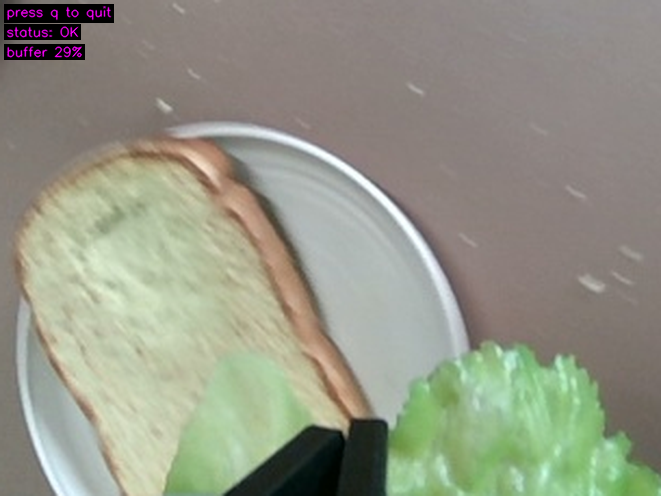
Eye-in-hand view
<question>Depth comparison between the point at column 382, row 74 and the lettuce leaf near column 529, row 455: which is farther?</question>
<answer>the point at column 382, row 74</answer>
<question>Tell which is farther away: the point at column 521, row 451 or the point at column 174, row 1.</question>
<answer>the point at column 174, row 1</answer>
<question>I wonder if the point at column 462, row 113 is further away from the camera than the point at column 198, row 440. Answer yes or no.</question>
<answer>yes</answer>
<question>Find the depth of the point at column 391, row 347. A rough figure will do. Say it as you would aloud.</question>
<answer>thirty-three centimetres</answer>
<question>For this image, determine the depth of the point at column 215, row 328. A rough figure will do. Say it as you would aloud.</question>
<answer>thirty-three centimetres</answer>
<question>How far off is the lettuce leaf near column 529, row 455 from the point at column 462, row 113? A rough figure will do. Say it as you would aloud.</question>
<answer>seventeen centimetres</answer>
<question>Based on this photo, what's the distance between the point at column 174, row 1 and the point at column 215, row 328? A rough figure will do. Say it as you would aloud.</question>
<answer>fourteen centimetres</answer>
